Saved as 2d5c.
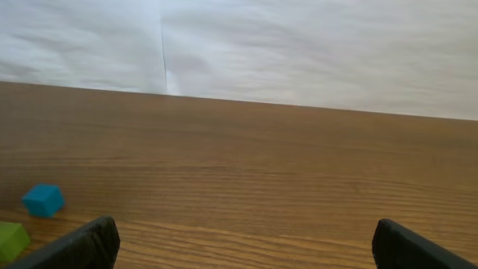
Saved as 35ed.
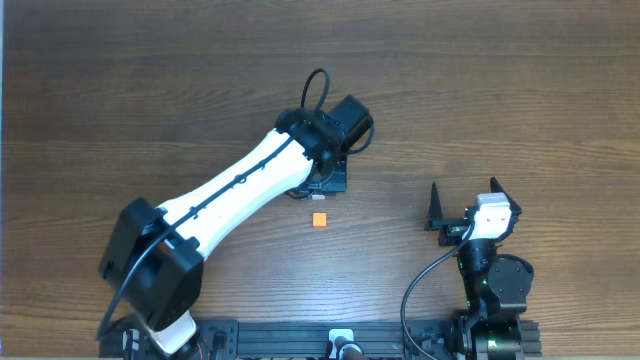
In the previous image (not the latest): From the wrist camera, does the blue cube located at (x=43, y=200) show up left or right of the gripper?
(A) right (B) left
(B) left
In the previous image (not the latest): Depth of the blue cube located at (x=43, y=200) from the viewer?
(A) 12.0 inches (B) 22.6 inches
(A) 12.0 inches
